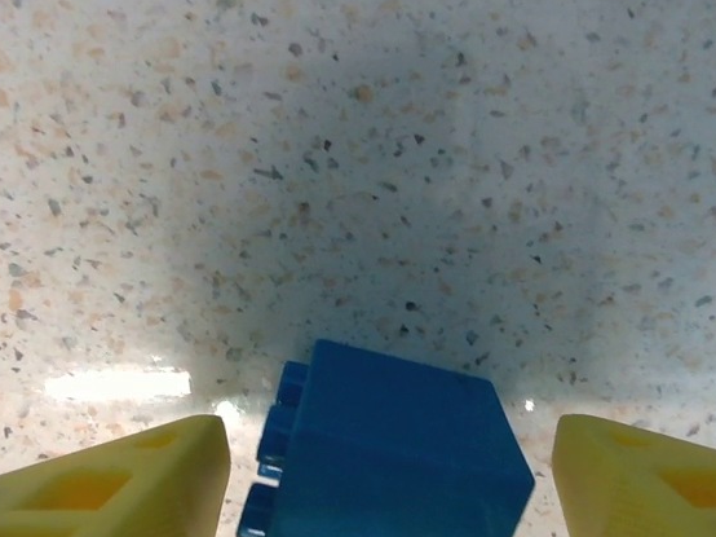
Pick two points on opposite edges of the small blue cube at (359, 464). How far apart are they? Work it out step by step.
Actual span ~ 4.3 cm
Edge pixels: (261, 440), (524, 505)
Span in pixels = sqrt((524 - 261)**2 + (505 - 440)**2) = 271 px
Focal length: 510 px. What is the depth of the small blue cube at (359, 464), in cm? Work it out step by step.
Distance = focal length * actual span / span in pixels = 510 * 4.3 / 271 = 8.1 cm
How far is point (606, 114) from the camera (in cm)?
9.3
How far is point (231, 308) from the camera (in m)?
0.102
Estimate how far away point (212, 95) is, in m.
0.091
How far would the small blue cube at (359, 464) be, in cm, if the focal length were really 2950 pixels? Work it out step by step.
Distance = focal length * actual span / span in pixels = 2950 * 4.3 / 271 = 46.8 cm
